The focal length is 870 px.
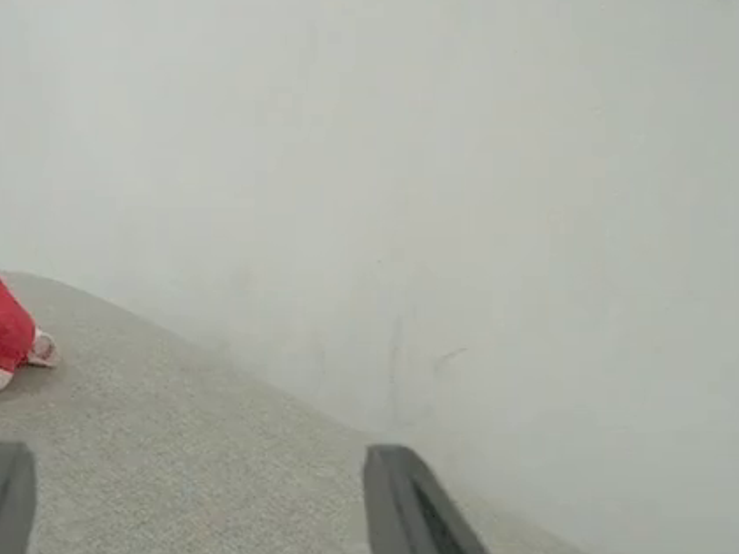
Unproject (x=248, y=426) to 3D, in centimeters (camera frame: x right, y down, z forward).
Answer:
(-5.8, 7.2, 40.8)

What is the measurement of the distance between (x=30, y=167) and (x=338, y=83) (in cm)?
37.4

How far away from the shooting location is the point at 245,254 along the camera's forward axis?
0.647m

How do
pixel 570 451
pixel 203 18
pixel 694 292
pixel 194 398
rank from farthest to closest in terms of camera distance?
1. pixel 203 18
2. pixel 570 451
3. pixel 694 292
4. pixel 194 398

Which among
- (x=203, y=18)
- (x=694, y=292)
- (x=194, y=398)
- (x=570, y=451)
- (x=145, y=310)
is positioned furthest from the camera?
(x=145, y=310)

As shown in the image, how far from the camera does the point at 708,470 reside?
476 mm

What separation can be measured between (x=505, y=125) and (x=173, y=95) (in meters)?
0.273

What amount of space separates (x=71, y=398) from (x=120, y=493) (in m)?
0.083

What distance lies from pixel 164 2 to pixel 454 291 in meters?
0.309

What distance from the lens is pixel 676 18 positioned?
44.9 cm

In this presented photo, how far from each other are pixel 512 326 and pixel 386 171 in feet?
0.403

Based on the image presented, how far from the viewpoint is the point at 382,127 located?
0.554 metres

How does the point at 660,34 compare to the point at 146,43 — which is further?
the point at 146,43

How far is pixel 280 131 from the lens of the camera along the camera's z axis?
23.74 inches

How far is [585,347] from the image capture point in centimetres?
50.3

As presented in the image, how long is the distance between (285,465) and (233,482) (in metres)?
0.034

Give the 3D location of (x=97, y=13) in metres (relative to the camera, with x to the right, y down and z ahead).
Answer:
(-0.220, -0.214, 0.694)

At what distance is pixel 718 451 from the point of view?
1.546 feet

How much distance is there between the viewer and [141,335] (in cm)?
49.3

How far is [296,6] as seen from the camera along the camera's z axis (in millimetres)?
577

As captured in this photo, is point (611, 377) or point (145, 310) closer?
point (611, 377)

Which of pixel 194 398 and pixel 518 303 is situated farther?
pixel 518 303

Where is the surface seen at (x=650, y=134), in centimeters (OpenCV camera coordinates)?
(13.4, -6.8, 46.5)
